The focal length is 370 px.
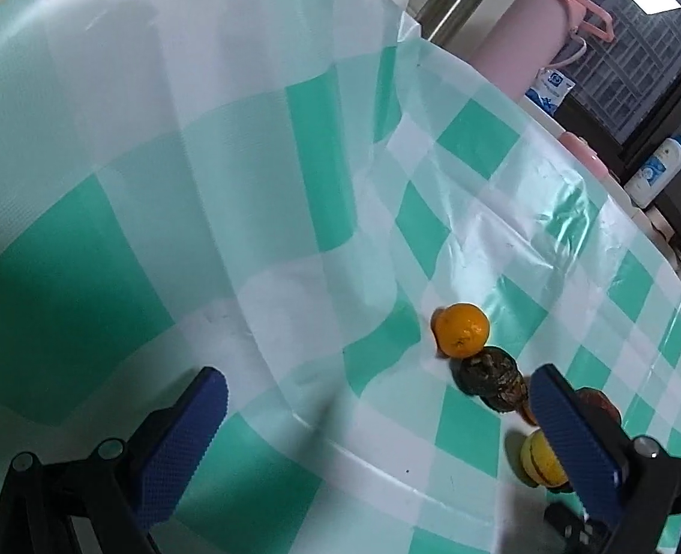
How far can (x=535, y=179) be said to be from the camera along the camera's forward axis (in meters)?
0.285

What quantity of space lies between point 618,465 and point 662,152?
3.502 ft

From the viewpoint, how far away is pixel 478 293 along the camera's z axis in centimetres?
28.6

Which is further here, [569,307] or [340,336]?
[569,307]

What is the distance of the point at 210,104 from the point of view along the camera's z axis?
0.257 ft

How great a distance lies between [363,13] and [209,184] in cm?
10.5

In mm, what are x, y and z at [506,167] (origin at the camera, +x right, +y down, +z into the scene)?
(142, -95, 287)

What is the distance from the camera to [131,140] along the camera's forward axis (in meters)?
0.069

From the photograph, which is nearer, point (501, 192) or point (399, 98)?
point (399, 98)

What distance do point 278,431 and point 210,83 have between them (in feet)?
0.479

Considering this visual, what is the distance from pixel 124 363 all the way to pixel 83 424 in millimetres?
27

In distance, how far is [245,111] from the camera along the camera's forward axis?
0.086 m

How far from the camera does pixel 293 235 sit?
0.117 meters

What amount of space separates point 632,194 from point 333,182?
104.1 cm

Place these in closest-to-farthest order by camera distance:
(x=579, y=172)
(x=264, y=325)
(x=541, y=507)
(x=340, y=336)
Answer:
(x=264, y=325) < (x=340, y=336) < (x=541, y=507) < (x=579, y=172)

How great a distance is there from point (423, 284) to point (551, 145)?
0.183 m

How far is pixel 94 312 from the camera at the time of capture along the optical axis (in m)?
0.083

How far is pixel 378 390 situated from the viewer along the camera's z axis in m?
0.214

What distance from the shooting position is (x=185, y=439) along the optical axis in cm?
8.6

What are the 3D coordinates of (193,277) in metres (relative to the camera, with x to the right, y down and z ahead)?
(-0.043, 0.000, 0.102)

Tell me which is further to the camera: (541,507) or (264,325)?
(541,507)

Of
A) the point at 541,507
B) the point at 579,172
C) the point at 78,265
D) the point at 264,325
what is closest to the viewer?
the point at 78,265

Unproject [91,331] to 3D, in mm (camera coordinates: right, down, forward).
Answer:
(-69, 15, 84)
